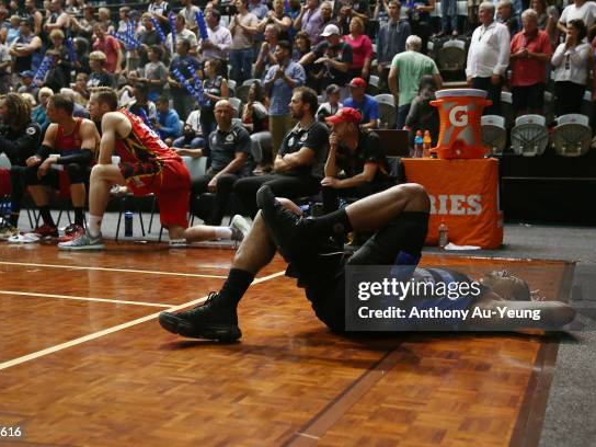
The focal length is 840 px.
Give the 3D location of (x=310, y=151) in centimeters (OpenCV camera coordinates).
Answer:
(12, -69, 800)

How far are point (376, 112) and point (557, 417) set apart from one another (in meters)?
7.88

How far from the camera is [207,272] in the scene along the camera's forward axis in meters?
6.65

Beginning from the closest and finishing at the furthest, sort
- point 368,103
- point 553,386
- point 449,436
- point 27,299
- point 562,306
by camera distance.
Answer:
1. point 449,436
2. point 553,386
3. point 562,306
4. point 27,299
5. point 368,103

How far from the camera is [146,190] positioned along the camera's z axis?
8313mm

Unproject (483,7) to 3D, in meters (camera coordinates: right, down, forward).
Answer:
(2.43, -2.84, 10.99)

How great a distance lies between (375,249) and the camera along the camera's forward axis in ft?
13.7

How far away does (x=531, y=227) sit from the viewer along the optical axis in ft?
34.6

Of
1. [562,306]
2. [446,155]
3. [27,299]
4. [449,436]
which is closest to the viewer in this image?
[449,436]

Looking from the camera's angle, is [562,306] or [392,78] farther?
[392,78]

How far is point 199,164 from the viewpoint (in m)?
9.55

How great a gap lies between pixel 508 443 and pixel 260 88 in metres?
9.32

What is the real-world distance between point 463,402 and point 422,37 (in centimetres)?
1063

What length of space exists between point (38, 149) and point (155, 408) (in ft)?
21.6

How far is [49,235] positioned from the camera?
9138 millimetres

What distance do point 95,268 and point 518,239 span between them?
15.3ft

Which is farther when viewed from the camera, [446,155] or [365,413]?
[446,155]

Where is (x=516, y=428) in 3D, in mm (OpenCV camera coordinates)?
(748, 703, 2873)

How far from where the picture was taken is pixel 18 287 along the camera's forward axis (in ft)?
19.3

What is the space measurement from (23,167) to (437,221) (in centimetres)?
452

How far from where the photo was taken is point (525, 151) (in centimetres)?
1084

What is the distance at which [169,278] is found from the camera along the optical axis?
20.7 feet

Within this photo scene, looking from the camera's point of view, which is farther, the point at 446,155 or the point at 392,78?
the point at 392,78
